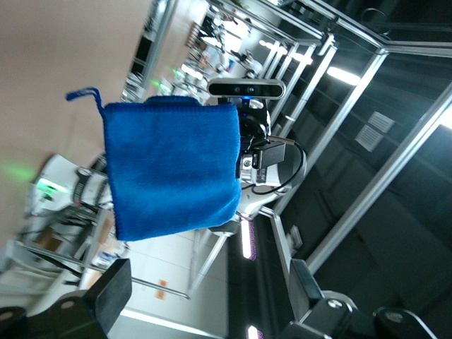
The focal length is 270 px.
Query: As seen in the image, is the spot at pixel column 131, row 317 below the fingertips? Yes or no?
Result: yes
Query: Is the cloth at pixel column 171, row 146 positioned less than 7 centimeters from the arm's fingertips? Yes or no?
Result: no
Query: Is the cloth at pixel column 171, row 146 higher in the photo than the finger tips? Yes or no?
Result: yes
